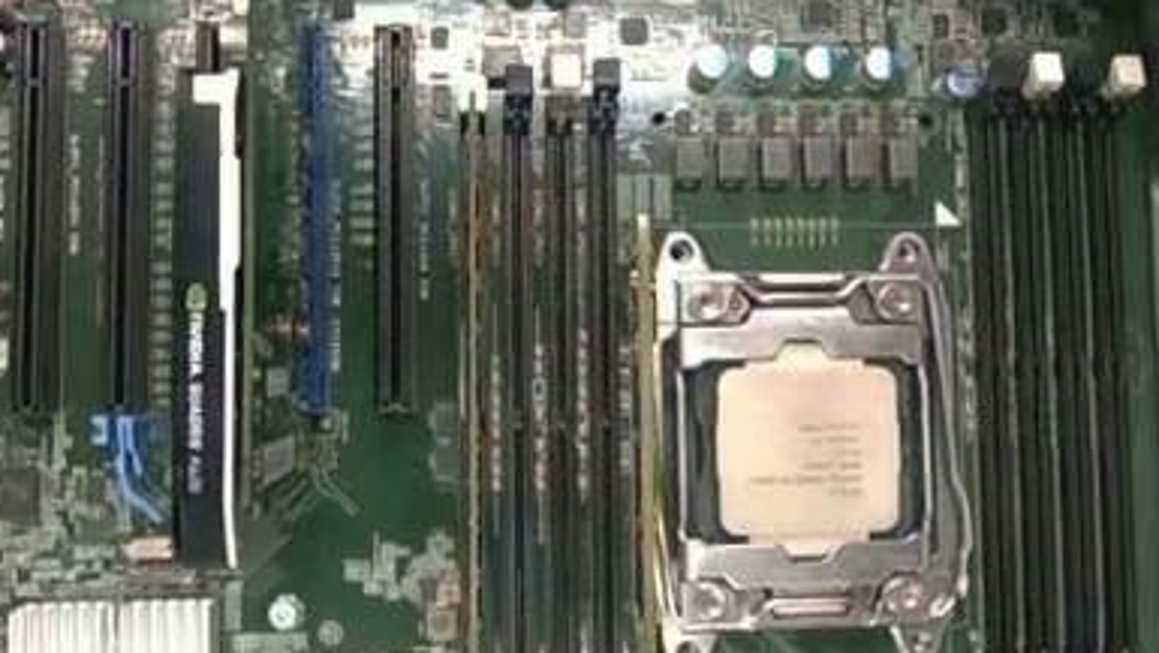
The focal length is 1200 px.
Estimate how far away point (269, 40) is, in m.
0.223
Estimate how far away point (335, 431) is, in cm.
27.8
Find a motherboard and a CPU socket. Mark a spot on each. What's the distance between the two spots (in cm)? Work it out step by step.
Motherboard: pixel (410, 302), depth ≈ 27.9 cm
CPU socket: pixel (811, 452), depth ≈ 27.8 cm
Gap in the image plane ≈ 10.0 cm
Depth gap = 27.9 - 27.8 = 0.1 cm
Total distance = sqrt(gap in the image plane^2 + depth gap^2) = sqrt(10.0^2 + 0.1^2) = 10.0 cm
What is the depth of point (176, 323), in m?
0.210
